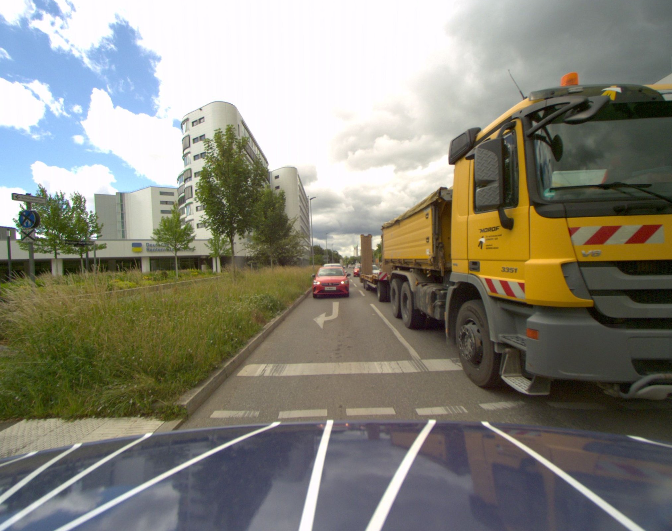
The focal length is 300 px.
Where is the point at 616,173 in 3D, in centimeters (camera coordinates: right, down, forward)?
(377, -123, 415)

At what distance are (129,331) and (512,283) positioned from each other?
523 centimetres

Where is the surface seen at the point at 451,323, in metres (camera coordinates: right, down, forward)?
(1.62, 0.81, 4.27)

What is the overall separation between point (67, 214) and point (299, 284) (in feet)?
55.1

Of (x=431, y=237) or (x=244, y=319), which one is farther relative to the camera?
(x=244, y=319)

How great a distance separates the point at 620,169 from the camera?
4106 mm

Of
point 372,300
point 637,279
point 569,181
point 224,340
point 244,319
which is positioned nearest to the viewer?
point 637,279

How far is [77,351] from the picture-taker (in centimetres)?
349

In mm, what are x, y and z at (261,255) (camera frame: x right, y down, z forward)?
(-7339, -971, 29426)

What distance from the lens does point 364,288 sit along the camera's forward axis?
18691mm

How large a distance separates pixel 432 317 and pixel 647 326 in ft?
9.88

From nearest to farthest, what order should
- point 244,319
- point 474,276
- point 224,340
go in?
1. point 474,276
2. point 224,340
3. point 244,319

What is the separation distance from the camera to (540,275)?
2.57 m

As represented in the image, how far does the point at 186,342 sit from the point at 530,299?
423 cm

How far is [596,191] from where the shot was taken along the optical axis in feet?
13.0

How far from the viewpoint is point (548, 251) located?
2565mm

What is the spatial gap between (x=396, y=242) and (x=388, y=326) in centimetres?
217

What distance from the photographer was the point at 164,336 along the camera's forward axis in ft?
14.6

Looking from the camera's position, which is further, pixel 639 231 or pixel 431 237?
pixel 431 237

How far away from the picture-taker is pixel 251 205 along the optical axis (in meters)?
12.3

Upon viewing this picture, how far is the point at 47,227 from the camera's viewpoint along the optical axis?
2004 cm

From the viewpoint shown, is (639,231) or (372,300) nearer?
(639,231)

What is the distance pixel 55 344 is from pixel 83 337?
0.86 metres
